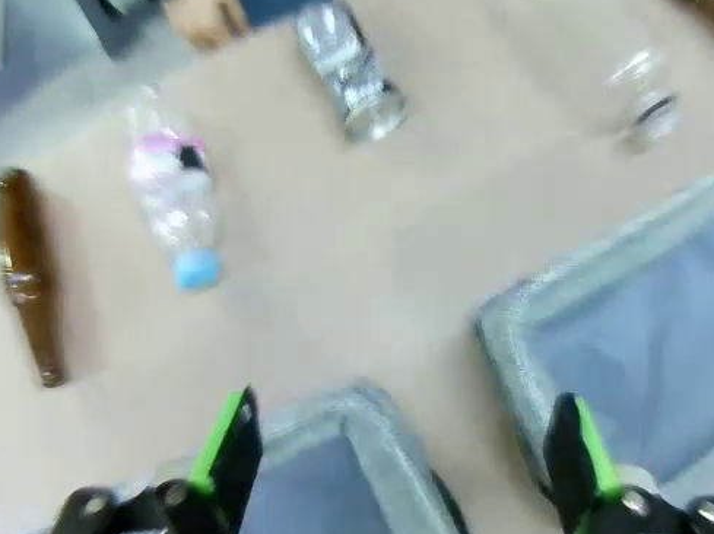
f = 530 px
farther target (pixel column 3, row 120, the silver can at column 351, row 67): pixel column 3, row 120
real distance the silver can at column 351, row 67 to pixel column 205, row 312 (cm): 21
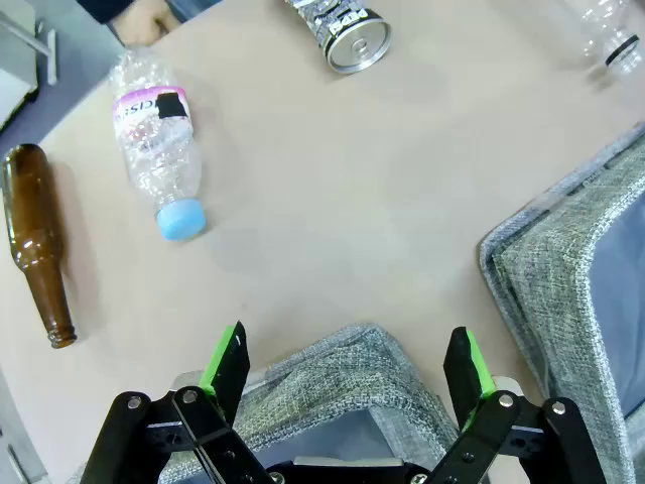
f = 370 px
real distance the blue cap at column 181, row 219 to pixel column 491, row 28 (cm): 28
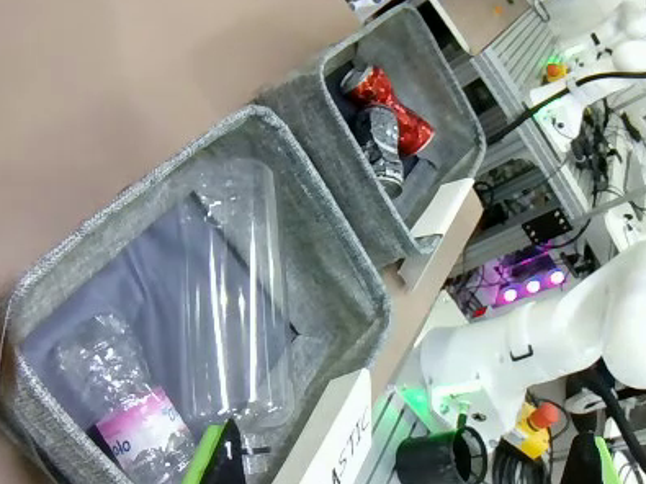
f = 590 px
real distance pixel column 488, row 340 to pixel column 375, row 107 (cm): 35
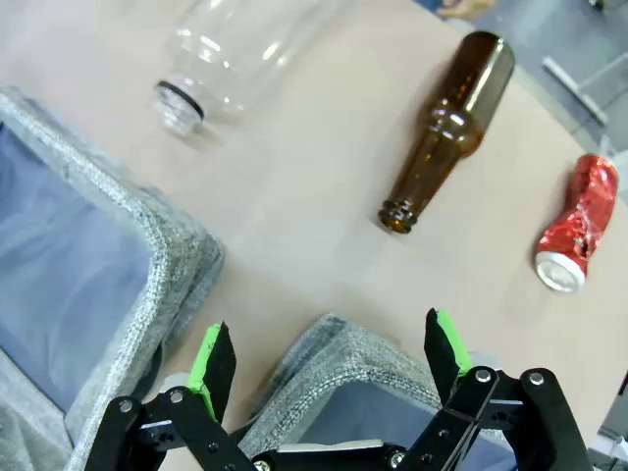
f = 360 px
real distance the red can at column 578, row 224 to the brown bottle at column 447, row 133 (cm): 14
